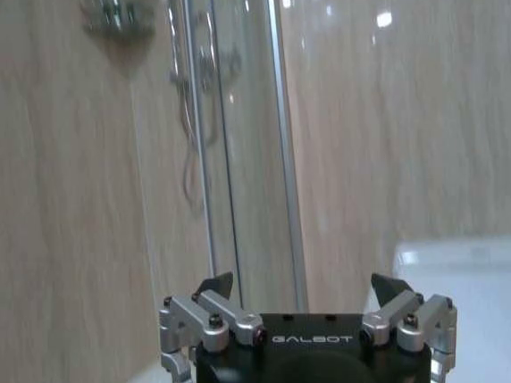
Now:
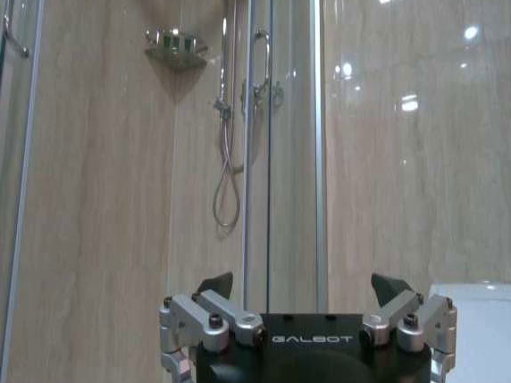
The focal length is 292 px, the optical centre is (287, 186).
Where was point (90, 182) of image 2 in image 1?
[49, 190]
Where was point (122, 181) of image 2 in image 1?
[85, 179]
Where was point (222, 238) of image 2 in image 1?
[197, 215]
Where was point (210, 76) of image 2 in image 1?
[161, 45]
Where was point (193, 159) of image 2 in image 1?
[157, 137]
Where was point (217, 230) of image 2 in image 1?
[191, 208]
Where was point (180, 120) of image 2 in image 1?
[137, 96]
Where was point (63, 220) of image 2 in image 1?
[28, 238]
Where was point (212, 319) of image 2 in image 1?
on the gripper
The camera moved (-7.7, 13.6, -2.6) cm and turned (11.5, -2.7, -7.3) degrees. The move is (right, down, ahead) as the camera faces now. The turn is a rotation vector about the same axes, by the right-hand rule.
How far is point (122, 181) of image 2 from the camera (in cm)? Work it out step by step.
In image 1: (85, 179)
Lens distortion: small
Corrected for the turn = (85, 179) rotated by (-11.5, 2.7, 7.3) degrees = (102, 213)
Shift in y = 213 - 181 = 32 px
Pixels from centre = 213 - 186 = 27 px
Depth = (focal length * move down - pixels from centre * move ahead) / shift = (292 * 13.6 - 27 * (-2.6)) / 32 = (3971.2 - (-70.2)) / 32 = 4041.4 / 32 = 126.3 cm
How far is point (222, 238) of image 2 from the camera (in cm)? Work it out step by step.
In image 1: (197, 215)
Lens distortion: small, but non-square pixels can throw off triangulation
Estimated depth: about 130.6 cm
